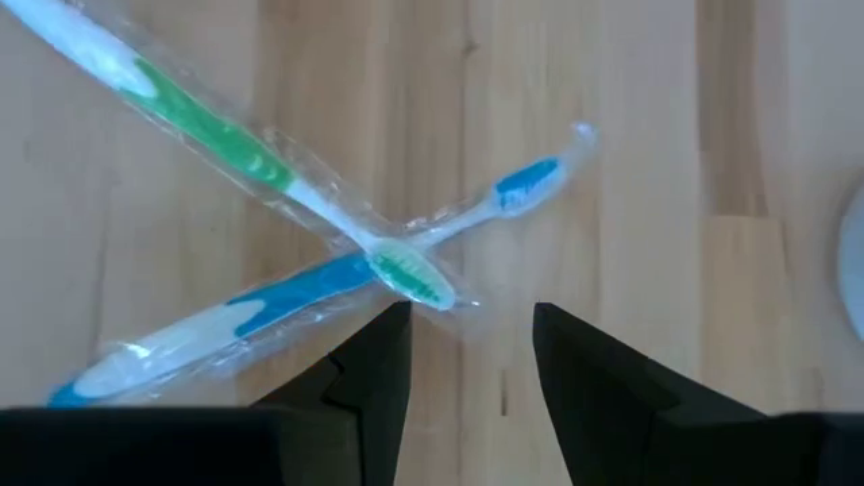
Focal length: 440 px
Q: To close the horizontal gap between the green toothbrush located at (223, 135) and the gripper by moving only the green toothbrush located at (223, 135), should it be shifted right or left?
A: right
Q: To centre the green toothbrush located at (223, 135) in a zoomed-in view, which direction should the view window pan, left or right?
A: left
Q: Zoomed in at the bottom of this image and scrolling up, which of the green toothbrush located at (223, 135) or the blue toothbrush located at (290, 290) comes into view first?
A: the blue toothbrush
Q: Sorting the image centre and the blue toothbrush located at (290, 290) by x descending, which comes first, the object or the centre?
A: the centre
